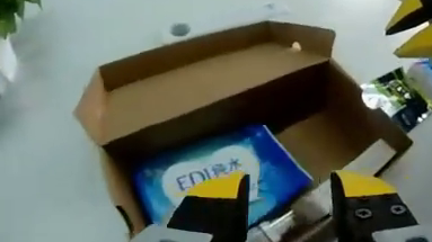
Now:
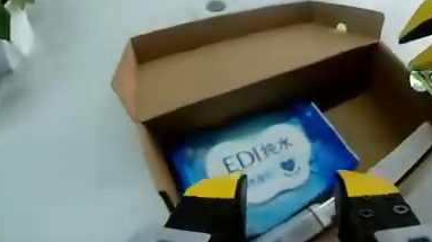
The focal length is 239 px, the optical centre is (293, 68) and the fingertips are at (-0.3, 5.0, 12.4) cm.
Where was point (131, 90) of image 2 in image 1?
[97, 116]
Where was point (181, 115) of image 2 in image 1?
[139, 138]
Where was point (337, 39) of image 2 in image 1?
[292, 59]
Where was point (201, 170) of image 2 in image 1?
[159, 188]
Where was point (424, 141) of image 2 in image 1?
[378, 159]
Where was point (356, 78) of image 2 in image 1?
[309, 97]
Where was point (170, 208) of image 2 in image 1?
[129, 225]
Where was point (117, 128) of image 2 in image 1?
[82, 152]
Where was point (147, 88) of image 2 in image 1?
[112, 113]
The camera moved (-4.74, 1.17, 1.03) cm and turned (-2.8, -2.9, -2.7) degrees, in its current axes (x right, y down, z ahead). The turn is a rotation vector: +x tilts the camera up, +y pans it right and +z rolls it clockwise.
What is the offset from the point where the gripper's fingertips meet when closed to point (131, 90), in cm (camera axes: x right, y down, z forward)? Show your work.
In image 1: (97, 116)
Lens distortion: too large to triangulate
Depth by eye ≈ 18.9 cm
Right of the camera ≈ -15.5 cm
Down from the camera ≈ 2.1 cm
From the fingertips = (right, down, depth) − fingertips = (-15.5, 2.1, 18.9) − (-0.3, 5.0, 12.4) = (-15.2, -2.9, 6.5) cm
Between the fingers? no
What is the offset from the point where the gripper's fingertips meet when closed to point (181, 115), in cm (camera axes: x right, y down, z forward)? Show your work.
In image 1: (139, 138)
Lens distortion: too large to triangulate
Depth by eye ≈ 18.7 cm
Right of the camera ≈ -9.7 cm
Down from the camera ≈ 4.0 cm
From the fingertips = (right, down, depth) − fingertips = (-9.7, 4.0, 18.7) − (-0.3, 5.0, 12.4) = (-9.4, -1.0, 6.3) cm
Between the fingers? no
